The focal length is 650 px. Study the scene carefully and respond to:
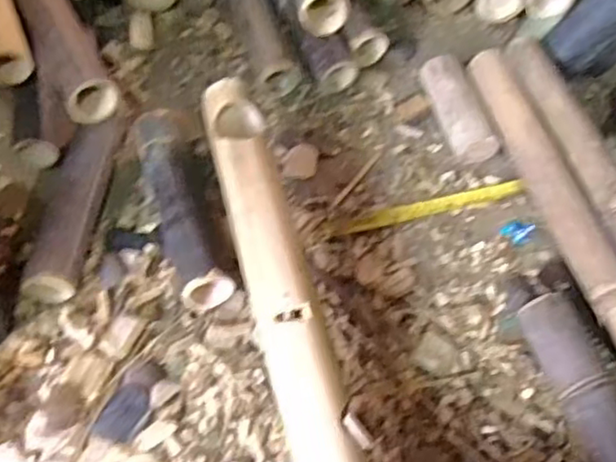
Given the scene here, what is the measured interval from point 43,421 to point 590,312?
585 millimetres

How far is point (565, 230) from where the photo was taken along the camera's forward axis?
0.747 m

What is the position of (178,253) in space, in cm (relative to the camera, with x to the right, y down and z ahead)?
(-14.1, 2.4, 71.1)

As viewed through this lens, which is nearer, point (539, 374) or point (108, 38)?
point (539, 374)

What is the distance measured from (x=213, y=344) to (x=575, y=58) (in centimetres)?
56.6

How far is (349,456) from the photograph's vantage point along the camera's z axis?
21.44 inches

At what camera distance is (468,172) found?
0.840 meters

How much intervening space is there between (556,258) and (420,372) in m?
0.223

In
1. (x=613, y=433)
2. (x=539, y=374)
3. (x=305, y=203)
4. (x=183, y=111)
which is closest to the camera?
(x=613, y=433)

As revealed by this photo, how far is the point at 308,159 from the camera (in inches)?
32.74

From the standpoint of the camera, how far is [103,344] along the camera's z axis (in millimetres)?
690

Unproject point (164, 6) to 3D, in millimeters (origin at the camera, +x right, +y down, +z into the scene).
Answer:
(-209, -326, 950)

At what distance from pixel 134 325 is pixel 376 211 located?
31.8 centimetres

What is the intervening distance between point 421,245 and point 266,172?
0.720 ft

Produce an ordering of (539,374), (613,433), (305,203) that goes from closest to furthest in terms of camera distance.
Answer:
1. (613,433)
2. (539,374)
3. (305,203)

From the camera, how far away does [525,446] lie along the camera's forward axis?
0.650 meters

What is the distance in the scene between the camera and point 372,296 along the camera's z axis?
740 mm

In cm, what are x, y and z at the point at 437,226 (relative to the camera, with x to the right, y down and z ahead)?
(15.8, -0.5, 80.2)

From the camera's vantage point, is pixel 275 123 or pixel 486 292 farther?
pixel 275 123

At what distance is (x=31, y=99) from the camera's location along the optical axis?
742 millimetres

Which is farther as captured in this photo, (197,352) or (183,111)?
(183,111)

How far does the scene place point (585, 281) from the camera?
0.716m

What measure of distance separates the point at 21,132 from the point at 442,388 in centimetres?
54.6
